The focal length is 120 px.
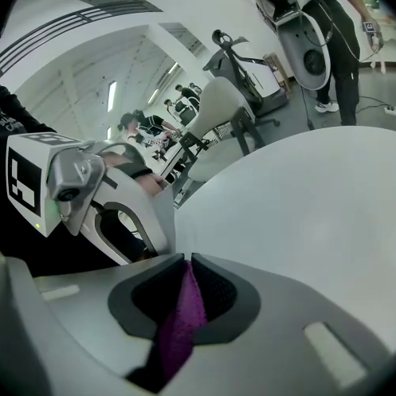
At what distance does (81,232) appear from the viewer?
86mm

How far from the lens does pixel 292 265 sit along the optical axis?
0.319 feet

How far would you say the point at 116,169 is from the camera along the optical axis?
0.269 ft

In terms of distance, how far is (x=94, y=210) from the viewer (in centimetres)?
8.5

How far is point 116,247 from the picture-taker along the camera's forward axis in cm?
10.1

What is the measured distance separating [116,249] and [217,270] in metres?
0.097

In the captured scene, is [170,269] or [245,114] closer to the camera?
[170,269]

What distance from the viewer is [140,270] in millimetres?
71

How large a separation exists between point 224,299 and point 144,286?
0.166ft

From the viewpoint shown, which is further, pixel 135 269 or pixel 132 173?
pixel 132 173

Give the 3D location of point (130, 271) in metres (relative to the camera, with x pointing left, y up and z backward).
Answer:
(0.044, -0.050, -0.066)

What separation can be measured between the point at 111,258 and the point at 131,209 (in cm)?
6.3

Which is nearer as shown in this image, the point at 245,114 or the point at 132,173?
the point at 132,173

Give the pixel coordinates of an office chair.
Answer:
(220, 107)

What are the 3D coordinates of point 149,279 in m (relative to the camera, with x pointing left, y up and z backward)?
(0.029, -0.050, -0.062)

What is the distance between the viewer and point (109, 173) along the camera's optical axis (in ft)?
0.265

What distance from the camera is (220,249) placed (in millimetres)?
172

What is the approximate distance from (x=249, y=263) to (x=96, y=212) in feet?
0.570

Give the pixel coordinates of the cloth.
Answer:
[180,331]
